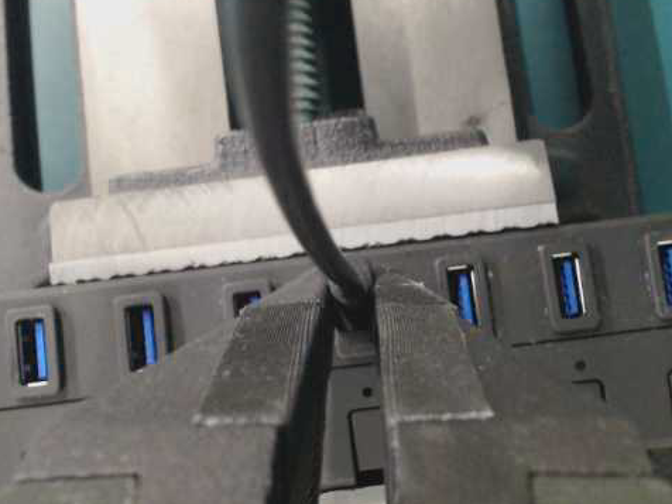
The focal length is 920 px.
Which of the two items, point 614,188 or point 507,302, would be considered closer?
point 507,302

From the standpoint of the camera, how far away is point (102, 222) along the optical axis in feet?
0.619

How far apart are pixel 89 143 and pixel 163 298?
5.5cm

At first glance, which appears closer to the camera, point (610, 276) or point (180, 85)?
point (610, 276)

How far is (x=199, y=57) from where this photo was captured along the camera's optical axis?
221 millimetres

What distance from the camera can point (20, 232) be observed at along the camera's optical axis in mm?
236

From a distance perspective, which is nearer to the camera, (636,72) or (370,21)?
(370,21)

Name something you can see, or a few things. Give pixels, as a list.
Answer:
- hub (353,345)

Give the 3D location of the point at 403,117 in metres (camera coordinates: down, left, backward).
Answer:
(-0.032, -0.016, -0.217)

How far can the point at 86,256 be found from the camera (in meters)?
0.188

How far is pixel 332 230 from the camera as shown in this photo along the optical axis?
0.612ft

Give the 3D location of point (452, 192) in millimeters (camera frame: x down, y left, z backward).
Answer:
(-12, -24, -186)

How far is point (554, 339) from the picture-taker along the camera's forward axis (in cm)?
18.1

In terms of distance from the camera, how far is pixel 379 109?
0.716ft

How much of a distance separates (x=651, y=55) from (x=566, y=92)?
0.083ft

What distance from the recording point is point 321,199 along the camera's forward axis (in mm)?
188

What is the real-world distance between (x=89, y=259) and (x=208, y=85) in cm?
5.5

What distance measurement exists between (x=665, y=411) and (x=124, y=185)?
0.391ft
